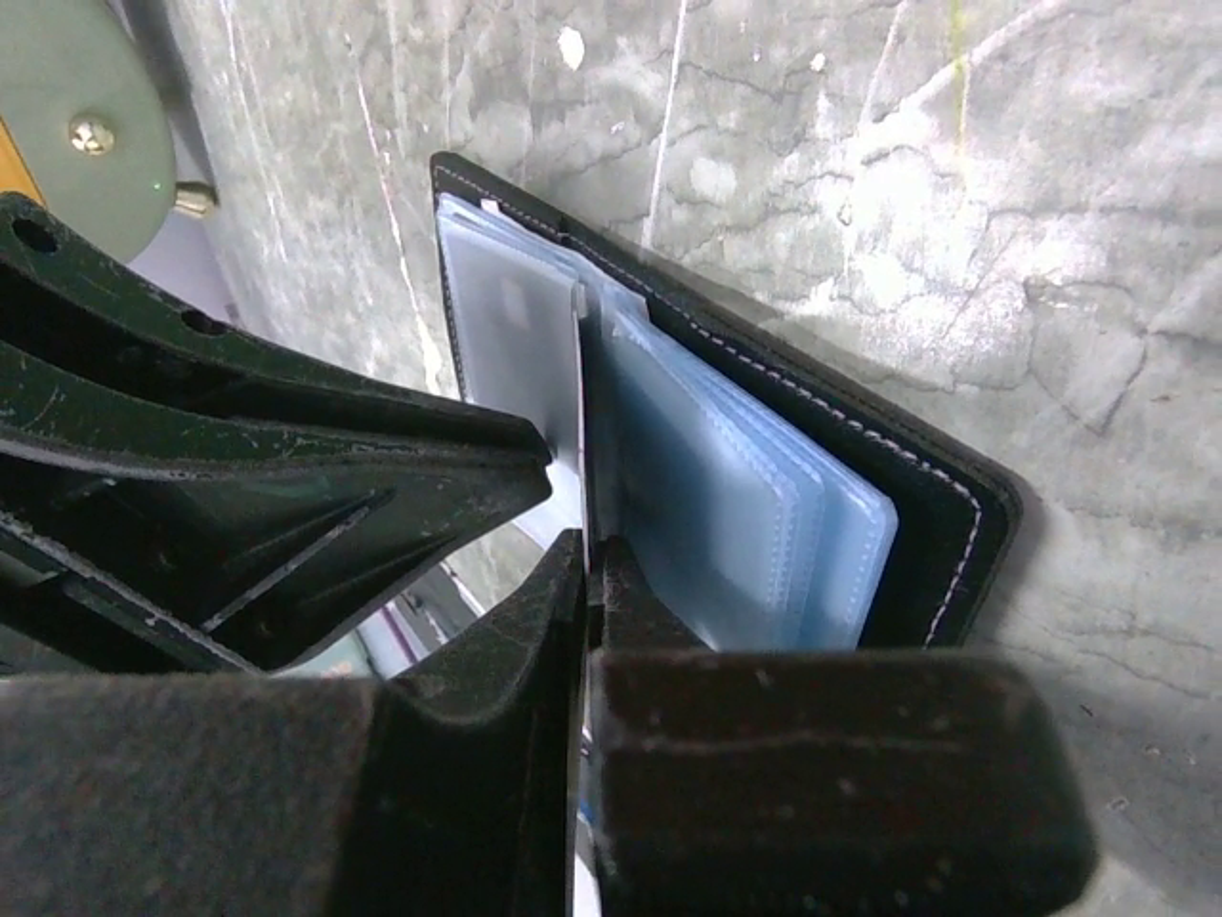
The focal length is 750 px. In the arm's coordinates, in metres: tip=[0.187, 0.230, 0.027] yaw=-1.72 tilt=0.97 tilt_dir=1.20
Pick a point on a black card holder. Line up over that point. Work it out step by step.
Black card holder: pixel (957, 501)
Spot straight below the gripper: (636, 524)
Error right in the picture ≈ 0.055 m
Error up in the picture ≈ 0.045 m
Picture right, in the arm's axes = (cos(yaw), sin(yaw)) = (cos(-1.72), sin(-1.72)) = (-0.149, -0.989)
Picture up, in the arm's axes = (-sin(yaw), cos(yaw)) = (0.989, -0.149)
Move = error right × picture right + error up × picture up = 0.055 × (-0.149, -0.989) + 0.045 × (0.989, -0.149) = (0.036, -0.061) m
New position = tip + move = (0.187, 0.230) + (0.036, -0.061) = (0.223, 0.169) m
Distance to move = √(0.036² + (-0.061)²) = 0.071 m
Lined up before moving (within 0.02 m)? 0.071 ≥ 0.02, so no
